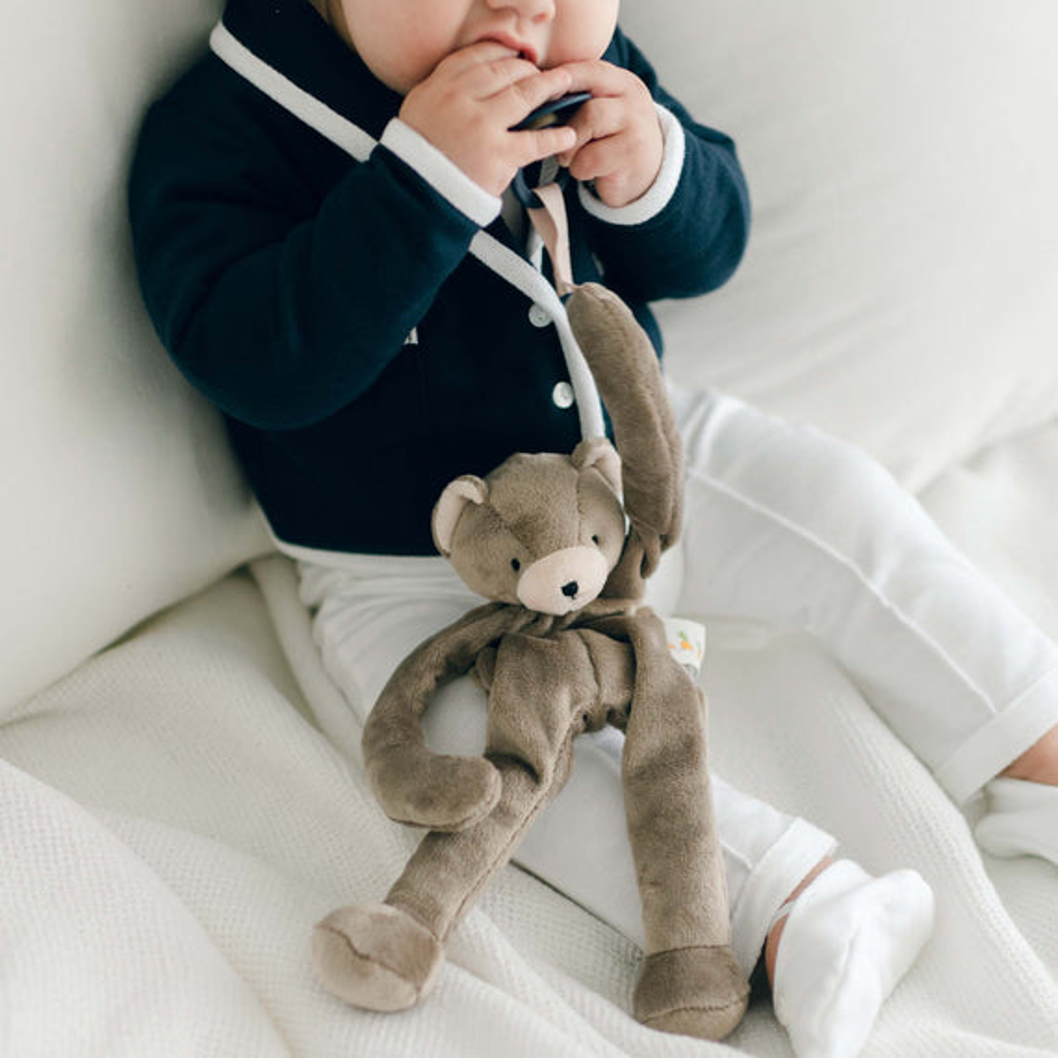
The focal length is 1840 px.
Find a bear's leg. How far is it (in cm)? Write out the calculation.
Location: (678, 852)
Edges: (652, 619), (696, 1034)
Apparent size = sqrt((696 - 652)**2 + (1034 - 619)**2) = 417 px
Physical size ~ 17.8 cm
Depth = focal length * physical size / apparent size = 1840 * 17.8 / 417 = 78.5 cm
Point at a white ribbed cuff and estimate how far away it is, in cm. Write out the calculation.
Location: (774, 888)
Edges: (735, 958), (812, 825)
Apparent size = sqrt((812 - 735)**2 + (958 - 825)**2) = 154 px
Physical size ~ 6.7 cm
Depth = focal length * physical size / apparent size = 1840 * 6.7 / 154 = 80.1 cm
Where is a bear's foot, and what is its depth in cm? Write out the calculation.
Location: (375, 956)
Edges: (312, 940), (437, 973)
Apparent size = sqrt((437 - 312)**2 + (973 - 940)**2) = 129 px
Physical size ~ 5.2 cm
Depth = focal length * physical size / apparent size = 1840 * 5.2 / 129 = 74.2 cm
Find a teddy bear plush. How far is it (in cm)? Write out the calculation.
Location: (554, 696)
Edges: (414, 1003), (604, 290)
Apparent size = sqrt((604 - 414)**2 + (1003 - 290)**2) = 738 px
Physical size ~ 31.9 cm
Depth = focal length * physical size / apparent size = 1840 * 31.9 / 738 = 79.5 cm
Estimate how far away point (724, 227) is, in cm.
95.6
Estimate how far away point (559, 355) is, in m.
0.882
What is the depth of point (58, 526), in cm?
86.6
